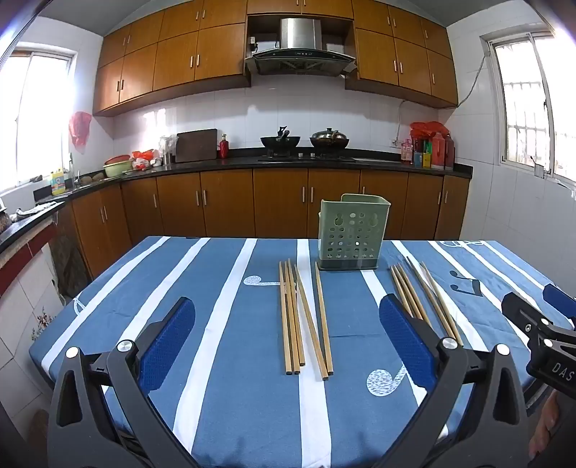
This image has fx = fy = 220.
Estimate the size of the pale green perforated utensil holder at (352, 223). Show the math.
True size ≈ 15.5 cm
Opposite edges: (353, 269), (355, 194)
Size in the image = √((355 - 353)² + (269 - 194)²) = 75 px
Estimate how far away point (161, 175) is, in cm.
142.3
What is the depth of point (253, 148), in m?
1.922
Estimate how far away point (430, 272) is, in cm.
41.2
